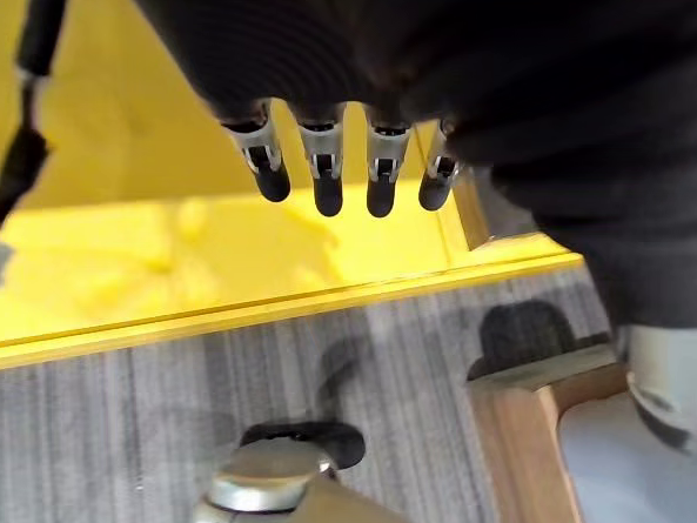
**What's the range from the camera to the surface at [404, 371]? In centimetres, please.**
61.6

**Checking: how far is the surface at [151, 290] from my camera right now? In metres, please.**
0.359

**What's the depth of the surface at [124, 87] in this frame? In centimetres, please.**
40.4

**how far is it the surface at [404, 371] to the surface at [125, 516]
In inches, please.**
18.2

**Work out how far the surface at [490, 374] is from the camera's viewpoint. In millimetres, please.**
636

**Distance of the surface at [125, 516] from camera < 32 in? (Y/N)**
Y.

